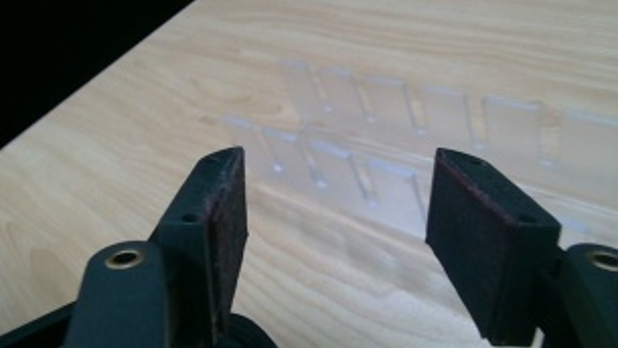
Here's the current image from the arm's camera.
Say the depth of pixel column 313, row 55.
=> I'd estimate 0.437 meters.
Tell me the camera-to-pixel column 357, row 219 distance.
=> It's roughly 0.289 meters from the lens.
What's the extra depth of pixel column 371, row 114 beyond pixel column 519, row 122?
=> Close to 0.072 meters.
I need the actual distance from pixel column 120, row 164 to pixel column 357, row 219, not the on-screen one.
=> It's about 0.240 meters.
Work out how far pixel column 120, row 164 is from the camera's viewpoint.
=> I'd say 0.405 meters.
